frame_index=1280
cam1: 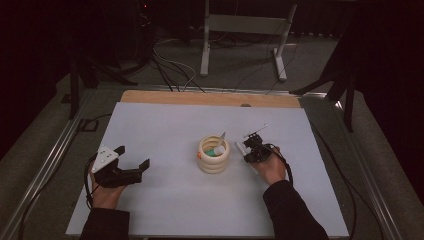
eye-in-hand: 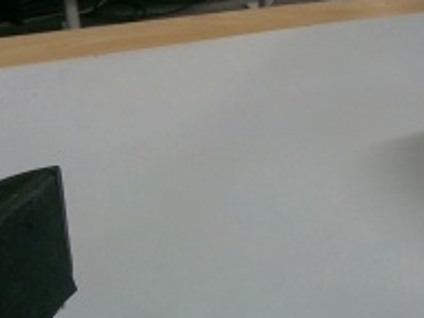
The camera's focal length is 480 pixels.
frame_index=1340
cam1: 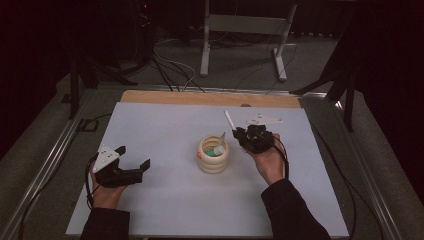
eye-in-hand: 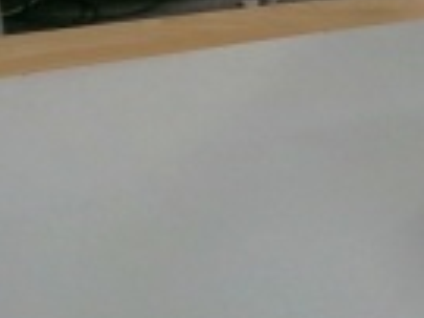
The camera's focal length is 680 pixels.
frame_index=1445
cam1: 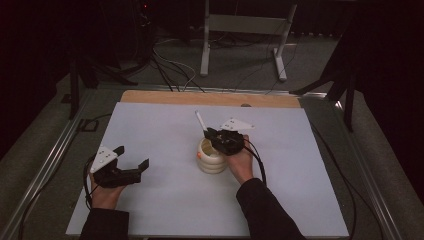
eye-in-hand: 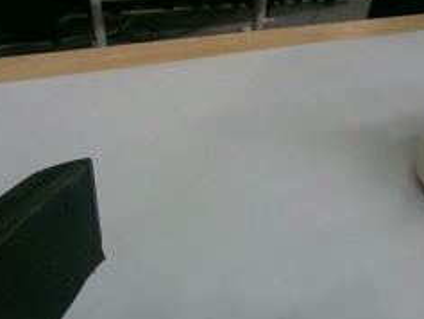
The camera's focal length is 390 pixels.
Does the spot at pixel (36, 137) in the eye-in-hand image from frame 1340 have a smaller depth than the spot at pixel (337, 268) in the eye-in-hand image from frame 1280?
no
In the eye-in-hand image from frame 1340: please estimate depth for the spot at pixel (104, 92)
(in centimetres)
38.1 cm
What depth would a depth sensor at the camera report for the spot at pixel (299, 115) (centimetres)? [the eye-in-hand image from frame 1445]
33.9 cm
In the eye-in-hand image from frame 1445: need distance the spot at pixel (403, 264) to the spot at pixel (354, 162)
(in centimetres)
9.5 cm
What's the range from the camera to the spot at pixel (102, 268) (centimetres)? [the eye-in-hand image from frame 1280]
23.0 cm
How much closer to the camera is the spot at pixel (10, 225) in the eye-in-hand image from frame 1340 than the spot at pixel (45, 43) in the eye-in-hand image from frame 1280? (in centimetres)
16.1 cm
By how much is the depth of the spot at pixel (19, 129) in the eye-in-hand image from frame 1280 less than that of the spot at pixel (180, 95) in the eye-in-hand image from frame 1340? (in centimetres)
7.1 cm
